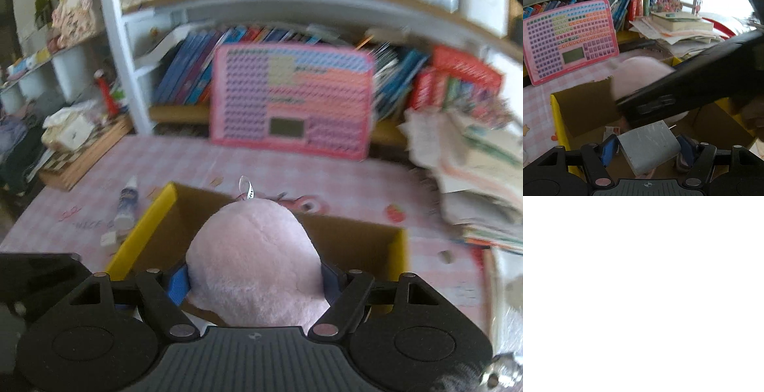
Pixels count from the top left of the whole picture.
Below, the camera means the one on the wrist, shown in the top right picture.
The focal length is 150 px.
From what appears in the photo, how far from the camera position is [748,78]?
64mm

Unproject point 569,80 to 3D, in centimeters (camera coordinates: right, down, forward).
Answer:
(-22.4, -5.3, 42.9)

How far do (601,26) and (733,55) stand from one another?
0.503m

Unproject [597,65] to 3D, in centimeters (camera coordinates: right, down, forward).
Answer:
(-15.2, -10.7, 49.0)

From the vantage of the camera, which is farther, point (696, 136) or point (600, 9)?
point (600, 9)

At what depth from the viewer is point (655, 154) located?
12.4 centimetres

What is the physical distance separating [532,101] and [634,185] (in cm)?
43.2

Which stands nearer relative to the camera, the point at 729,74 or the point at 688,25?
the point at 729,74

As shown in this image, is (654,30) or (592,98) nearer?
(592,98)

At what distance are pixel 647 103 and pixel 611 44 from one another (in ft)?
1.579

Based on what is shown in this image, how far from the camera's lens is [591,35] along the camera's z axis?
46.3 cm

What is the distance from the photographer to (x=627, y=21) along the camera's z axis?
0.595m

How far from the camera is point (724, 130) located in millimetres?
238

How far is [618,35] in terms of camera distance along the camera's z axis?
0.579m

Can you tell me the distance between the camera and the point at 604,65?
0.494 m

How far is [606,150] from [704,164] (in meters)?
0.067

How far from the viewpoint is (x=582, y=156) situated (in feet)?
0.268
